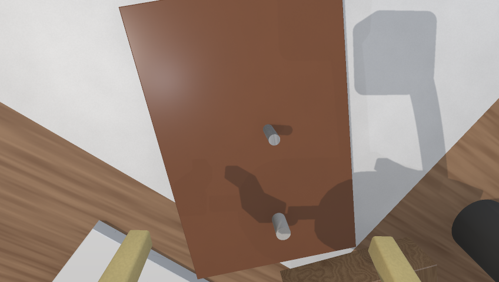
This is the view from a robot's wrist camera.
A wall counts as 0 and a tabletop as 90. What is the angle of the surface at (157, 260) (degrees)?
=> 1 degree
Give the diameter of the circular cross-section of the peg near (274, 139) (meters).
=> 0.006 meters
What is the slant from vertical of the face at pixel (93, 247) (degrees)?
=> 90 degrees
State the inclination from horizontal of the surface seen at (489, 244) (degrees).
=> 83 degrees
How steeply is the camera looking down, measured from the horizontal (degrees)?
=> 72 degrees
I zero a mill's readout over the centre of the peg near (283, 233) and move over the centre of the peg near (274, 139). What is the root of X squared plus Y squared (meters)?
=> 0.066 meters
